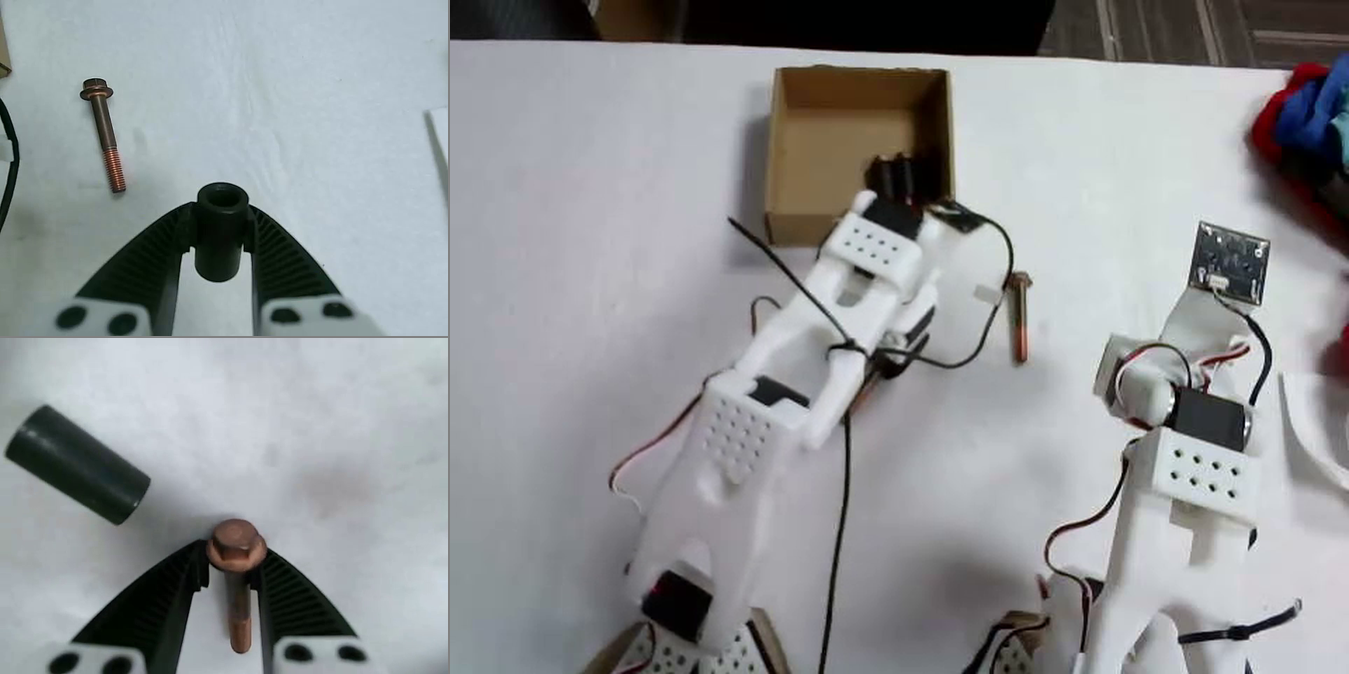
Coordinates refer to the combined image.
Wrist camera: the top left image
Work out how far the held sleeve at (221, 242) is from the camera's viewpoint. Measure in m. About 0.123 metres
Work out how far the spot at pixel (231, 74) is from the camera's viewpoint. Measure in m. About 0.205 metres
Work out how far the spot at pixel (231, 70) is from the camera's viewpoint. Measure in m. About 0.205 metres
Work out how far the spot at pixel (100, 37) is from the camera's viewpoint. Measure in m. About 0.212 metres
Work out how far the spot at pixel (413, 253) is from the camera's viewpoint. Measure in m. About 0.190 metres
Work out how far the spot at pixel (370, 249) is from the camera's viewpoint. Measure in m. About 0.191 metres
